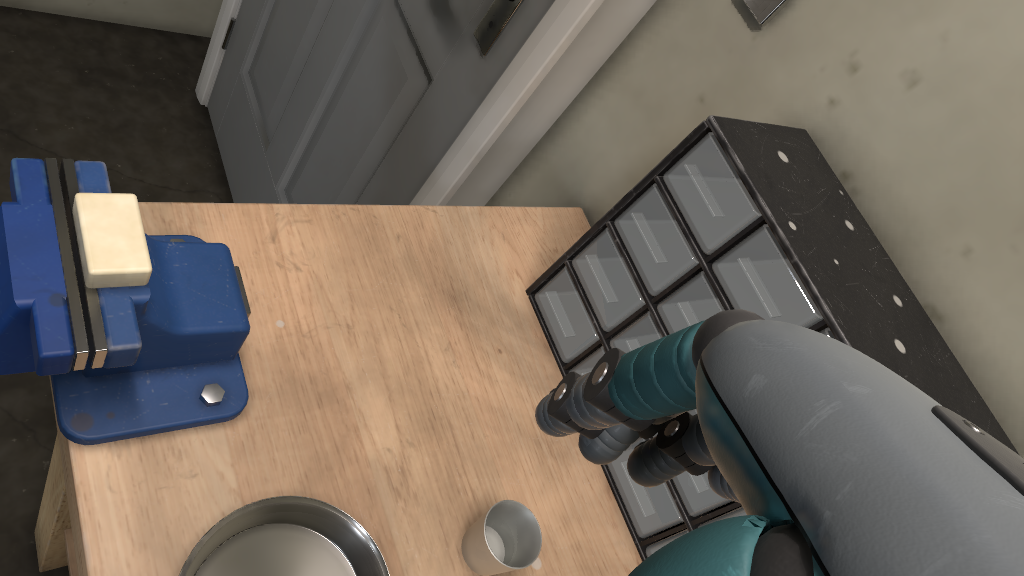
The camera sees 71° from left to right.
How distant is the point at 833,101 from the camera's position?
0.698 m

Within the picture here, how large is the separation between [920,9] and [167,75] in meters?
1.751

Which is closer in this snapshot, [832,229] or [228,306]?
[228,306]

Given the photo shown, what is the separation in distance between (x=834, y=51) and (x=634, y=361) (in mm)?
648

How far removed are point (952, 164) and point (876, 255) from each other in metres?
0.097

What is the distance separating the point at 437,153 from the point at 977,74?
0.665m

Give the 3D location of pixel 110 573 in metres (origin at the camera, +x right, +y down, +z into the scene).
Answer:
(-0.265, 0.188, 0.475)

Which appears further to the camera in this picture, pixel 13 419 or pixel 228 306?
pixel 13 419

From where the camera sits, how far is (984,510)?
0.079m

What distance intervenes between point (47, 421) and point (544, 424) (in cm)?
138.0

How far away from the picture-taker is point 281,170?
1493 mm

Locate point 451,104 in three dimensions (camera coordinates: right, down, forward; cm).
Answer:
(-8.5, -25.7, 100.8)

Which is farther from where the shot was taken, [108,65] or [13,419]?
[108,65]

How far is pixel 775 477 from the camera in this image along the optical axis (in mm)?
98

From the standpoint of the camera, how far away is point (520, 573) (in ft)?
2.080

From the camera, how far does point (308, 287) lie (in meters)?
0.672

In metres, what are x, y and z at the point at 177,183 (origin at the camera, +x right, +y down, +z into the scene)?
(-0.784, -0.245, 1.686)

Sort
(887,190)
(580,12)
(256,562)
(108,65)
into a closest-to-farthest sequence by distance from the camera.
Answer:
1. (256,562)
2. (887,190)
3. (580,12)
4. (108,65)

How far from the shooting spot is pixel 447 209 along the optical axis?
82.6 cm

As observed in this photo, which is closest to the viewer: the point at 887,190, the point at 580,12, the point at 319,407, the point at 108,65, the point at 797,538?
the point at 797,538

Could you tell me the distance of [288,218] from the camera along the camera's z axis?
0.701 meters

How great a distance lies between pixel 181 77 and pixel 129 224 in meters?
1.612

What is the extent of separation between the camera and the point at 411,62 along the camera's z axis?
1096 mm
